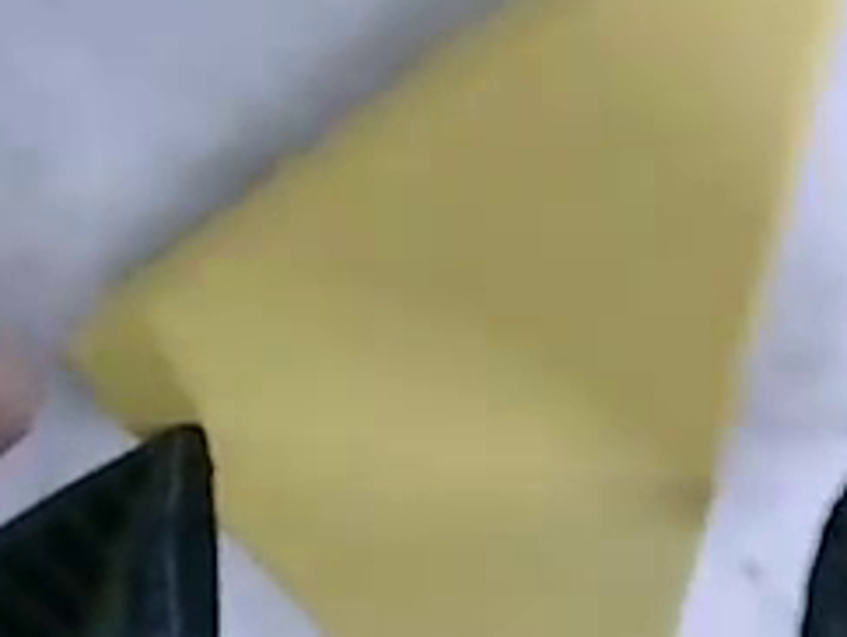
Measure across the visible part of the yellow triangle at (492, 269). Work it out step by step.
Real size ≈ 4.2 cm
Edge pixels: (239, 201), (755, 341)
Apparent size = √((755 - 239)² + (341 - 201)²) = 535 px
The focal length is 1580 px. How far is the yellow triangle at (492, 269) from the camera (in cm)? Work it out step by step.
Distance from the camera = focal length · real size / apparent size = 1580 · 4.2 / 535 = 12.4 cm
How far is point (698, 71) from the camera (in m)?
0.115
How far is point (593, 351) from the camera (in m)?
0.125
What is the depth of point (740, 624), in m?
0.136
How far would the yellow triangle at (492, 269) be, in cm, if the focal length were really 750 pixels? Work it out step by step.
Distance from the camera = focal length · real size / apparent size = 750 · 4.2 / 535 = 5.9 cm
